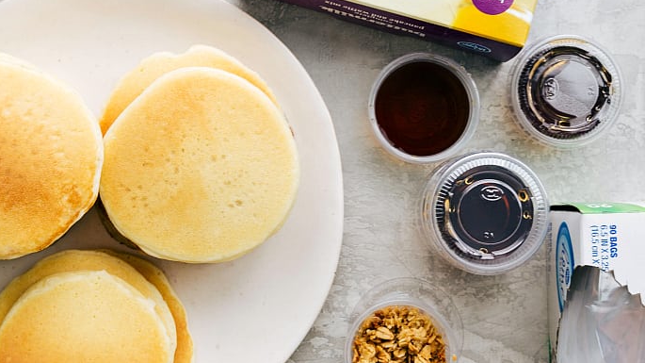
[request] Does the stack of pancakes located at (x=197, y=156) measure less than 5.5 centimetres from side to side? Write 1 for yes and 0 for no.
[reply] 0
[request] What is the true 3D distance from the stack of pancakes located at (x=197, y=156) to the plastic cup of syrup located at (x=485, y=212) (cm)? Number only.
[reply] 16.2
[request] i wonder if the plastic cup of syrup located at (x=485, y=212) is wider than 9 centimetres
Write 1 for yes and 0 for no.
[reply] 0
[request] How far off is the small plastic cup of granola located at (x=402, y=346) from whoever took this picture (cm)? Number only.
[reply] 61.4
